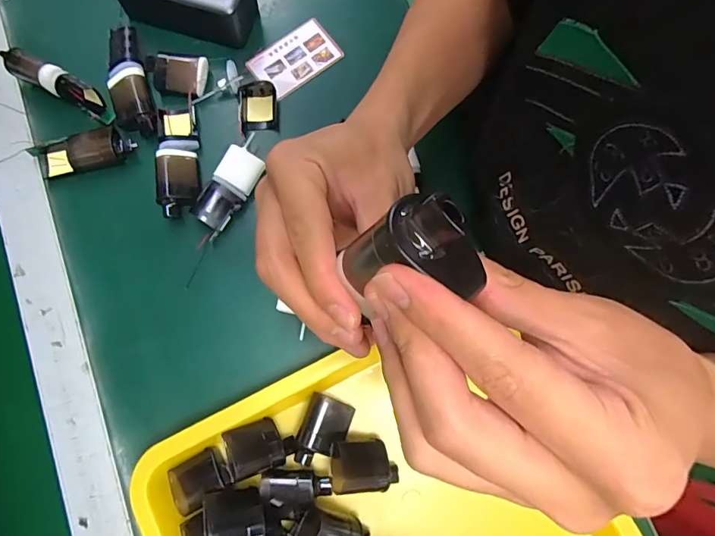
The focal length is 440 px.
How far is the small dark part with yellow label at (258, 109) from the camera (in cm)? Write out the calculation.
Edges: (248, 82), (248, 136)
True size ≈ 5.1 cm
Apparent size = 136 - 82 = 54 px
Depth = focal length · true size / apparent size = 440 · 5.1 / 54 = 41.6 cm
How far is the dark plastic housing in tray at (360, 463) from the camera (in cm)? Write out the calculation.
Edges: (330, 468), (397, 468)
True size ≈ 5.2 cm
Apparent size = 397 - 330 = 67 px
Depth = focal length · true size / apparent size = 440 · 5.2 / 67 = 34.1 cm
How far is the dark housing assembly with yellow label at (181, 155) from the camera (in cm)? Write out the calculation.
Edges: (175, 110), (179, 217)
True size ≈ 9.9 cm
Apparent size = √((179 - 175)² + (217 - 110)²) = 107 px
Depth = focal length · true size / apparent size = 440 · 9.9 / 107 = 40.7 cm
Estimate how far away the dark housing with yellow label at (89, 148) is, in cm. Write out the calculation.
Edges: (45, 164), (136, 144)
True size ≈ 8.7 cm
Apparent size = √((136 - 45)² + (164 - 144)²) = 93 px
Depth = focal length · true size / apparent size = 440 · 8.7 / 93 = 41.2 cm
